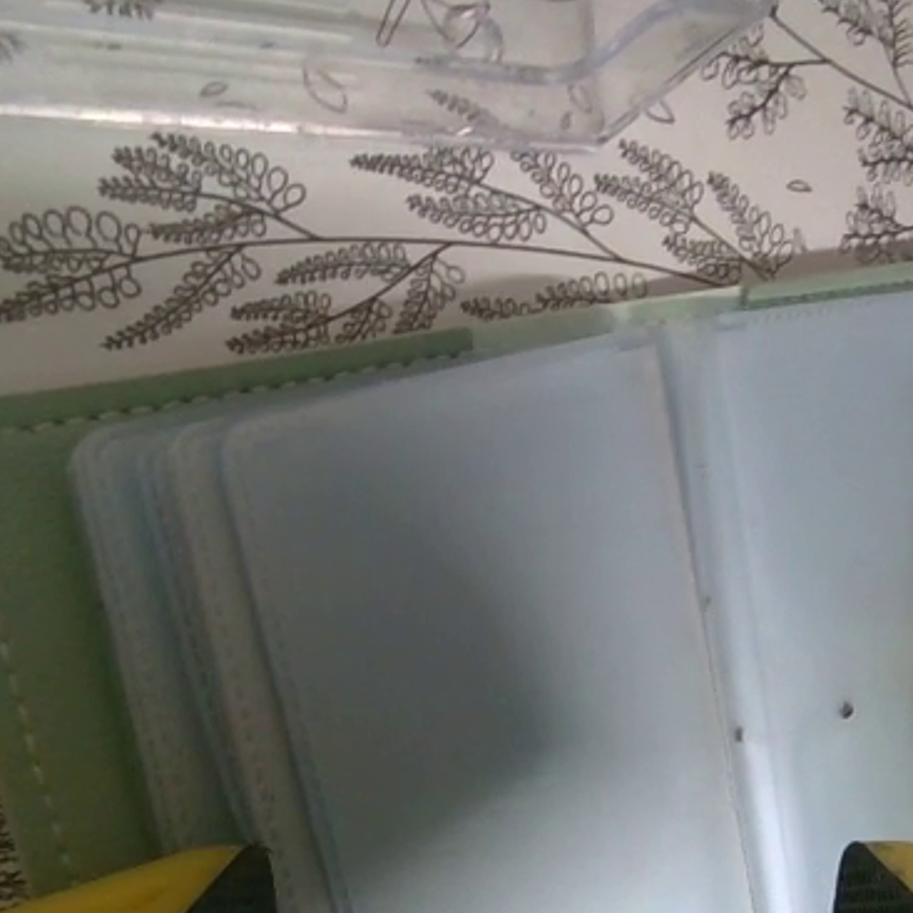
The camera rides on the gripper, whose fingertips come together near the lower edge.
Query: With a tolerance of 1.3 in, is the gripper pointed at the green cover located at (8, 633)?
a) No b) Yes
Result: a
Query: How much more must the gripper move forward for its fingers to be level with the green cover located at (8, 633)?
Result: 0.9 cm
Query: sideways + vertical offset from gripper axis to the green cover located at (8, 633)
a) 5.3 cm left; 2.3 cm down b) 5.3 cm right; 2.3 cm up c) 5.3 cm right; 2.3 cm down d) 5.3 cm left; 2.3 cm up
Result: d
